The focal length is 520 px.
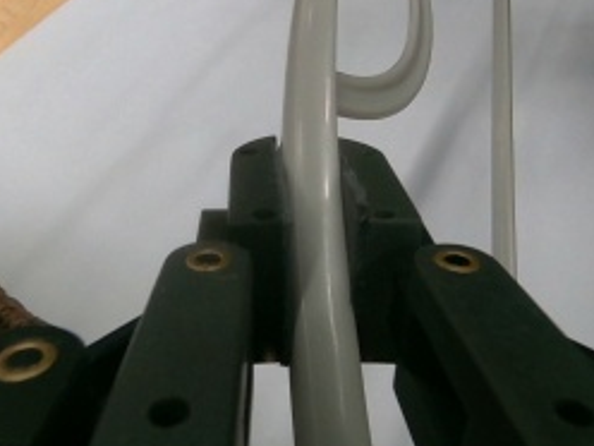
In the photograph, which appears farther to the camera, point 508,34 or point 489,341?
point 508,34

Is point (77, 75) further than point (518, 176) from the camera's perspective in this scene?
Yes

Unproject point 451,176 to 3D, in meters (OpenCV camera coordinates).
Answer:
(0.109, -0.033, 0.374)

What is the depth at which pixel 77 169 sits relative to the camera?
36.5cm

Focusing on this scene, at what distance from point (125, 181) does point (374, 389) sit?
0.22 metres

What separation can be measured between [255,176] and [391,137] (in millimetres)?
302

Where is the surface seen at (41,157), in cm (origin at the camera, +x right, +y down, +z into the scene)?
(-18.5, -4.8, 36.9)

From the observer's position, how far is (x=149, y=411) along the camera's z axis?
53 mm

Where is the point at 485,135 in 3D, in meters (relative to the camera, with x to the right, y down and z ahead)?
(0.139, -0.065, 0.394)

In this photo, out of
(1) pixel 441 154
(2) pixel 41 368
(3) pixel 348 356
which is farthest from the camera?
(1) pixel 441 154

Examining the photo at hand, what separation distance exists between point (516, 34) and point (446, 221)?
0.20 meters

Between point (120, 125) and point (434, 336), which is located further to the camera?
point (120, 125)

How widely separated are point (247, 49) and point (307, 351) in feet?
1.28

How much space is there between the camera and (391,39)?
17.49 inches

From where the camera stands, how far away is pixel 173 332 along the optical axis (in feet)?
0.21

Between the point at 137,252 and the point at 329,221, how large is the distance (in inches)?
10.47

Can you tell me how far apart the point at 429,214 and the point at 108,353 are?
0.31m

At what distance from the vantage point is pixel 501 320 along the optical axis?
0.229 ft

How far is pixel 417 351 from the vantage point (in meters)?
0.08

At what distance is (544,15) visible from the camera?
0.46 m

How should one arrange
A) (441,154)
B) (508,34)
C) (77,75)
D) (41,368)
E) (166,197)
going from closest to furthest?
1. (41,368)
2. (166,197)
3. (441,154)
4. (77,75)
5. (508,34)

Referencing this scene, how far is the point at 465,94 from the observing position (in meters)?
0.41

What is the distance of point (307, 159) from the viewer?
97 mm
